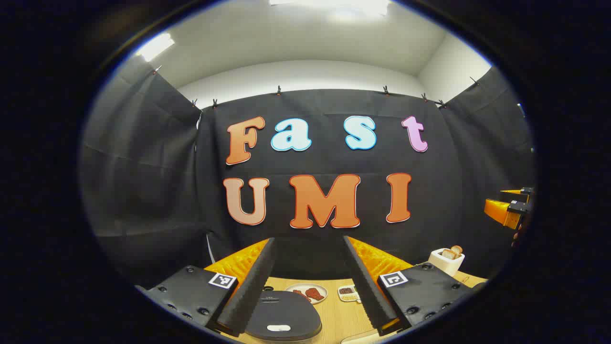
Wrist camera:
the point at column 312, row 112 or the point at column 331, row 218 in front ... the point at column 331, row 218
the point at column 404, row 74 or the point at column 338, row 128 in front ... the point at column 338, row 128
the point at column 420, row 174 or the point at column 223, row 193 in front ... the point at column 420, row 174
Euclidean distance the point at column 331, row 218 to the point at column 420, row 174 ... 55 centimeters
